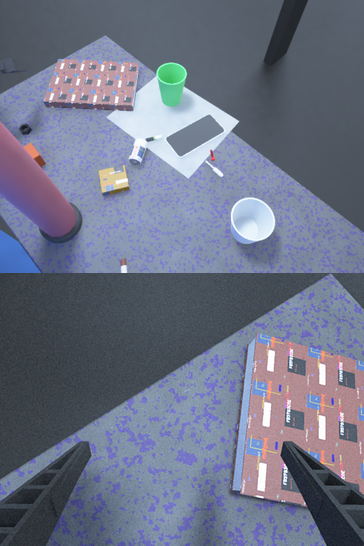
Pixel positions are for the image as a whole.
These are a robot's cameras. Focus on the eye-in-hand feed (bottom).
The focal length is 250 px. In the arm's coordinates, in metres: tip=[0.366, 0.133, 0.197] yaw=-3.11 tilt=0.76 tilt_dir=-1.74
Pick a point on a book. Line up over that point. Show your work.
Book: pixel (298, 413)
Spot straight below the gripper: (163, 462)
Gap right in the image ~ 0.135 m
Gap up in the image ~ 0.050 m
Image right, in the arm's axes = (cos(yaw), sin(yaw)) = (cos(-3.11), sin(-3.11)) = (-1.000, -0.032)
Image up, in the arm's axes = (-sin(yaw), cos(yaw)) = (0.032, -1.000)
Move = gap right * image right + gap up * image up = 0.135 * (-1.000, -0.032) + 0.050 * (0.032, -1.000) = (-0.133, -0.054) m
Target = tip + move = (0.366, 0.133) + (-0.133, -0.054) = (0.233, 0.079) m
Length of the move = sqrt((-0.133)**2 + (-0.054)**2) = 0.144 m
Lined up already (within 0.02 m)? 0.144 >= 0.02, so no
